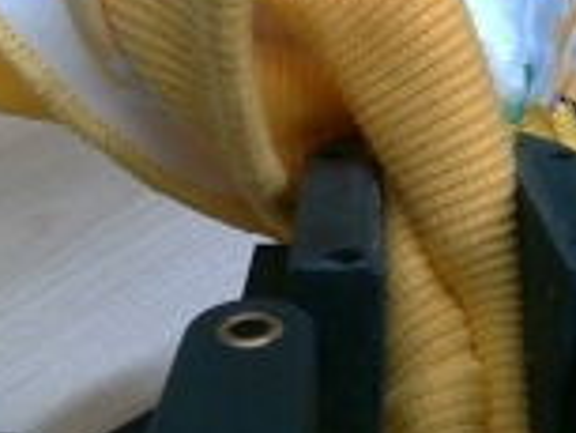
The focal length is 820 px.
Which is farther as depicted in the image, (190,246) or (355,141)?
(190,246)

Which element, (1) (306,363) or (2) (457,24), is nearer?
(1) (306,363)

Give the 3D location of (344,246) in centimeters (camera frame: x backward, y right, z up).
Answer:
(-7.9, 0.6, -0.3)

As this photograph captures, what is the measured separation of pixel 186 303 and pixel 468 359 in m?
0.19

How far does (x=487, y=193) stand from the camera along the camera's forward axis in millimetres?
90

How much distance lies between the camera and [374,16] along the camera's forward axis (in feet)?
0.28

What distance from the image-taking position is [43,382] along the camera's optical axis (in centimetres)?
25.6

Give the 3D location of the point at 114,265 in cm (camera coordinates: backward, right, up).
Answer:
(-27.9, -5.7, -1.6)

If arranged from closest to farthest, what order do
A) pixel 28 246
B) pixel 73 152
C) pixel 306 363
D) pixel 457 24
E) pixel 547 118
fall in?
pixel 306 363 < pixel 457 24 < pixel 547 118 < pixel 28 246 < pixel 73 152

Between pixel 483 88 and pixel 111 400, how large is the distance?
0.640 feet

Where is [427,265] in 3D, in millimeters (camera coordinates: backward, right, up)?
(-95, 16, -6)

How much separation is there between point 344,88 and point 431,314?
2.7 cm

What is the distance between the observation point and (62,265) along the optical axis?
0.28 meters

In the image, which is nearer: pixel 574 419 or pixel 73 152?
pixel 574 419

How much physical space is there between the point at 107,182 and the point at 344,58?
21.7 cm

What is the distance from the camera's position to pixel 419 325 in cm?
9.3

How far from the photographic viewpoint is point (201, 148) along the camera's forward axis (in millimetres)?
107

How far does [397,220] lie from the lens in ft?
0.31

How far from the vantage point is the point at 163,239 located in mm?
287

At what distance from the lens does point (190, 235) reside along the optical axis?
290mm

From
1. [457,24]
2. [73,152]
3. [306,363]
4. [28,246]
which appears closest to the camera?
[306,363]

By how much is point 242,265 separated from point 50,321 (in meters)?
0.06
